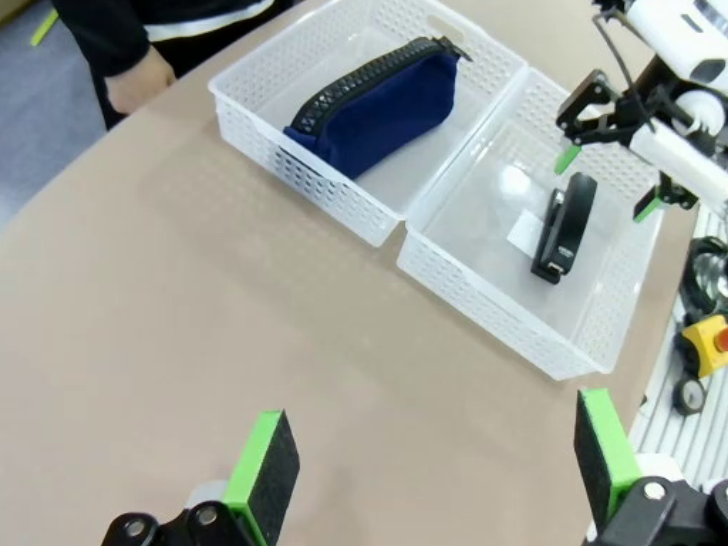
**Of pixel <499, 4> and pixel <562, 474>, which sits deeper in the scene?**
pixel <499, 4>

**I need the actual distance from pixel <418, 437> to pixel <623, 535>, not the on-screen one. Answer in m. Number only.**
0.349

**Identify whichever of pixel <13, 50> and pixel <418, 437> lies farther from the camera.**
pixel <13, 50>

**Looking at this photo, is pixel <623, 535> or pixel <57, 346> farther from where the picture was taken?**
pixel <57, 346>

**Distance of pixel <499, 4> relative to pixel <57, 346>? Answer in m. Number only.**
0.747

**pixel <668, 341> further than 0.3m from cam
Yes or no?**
yes

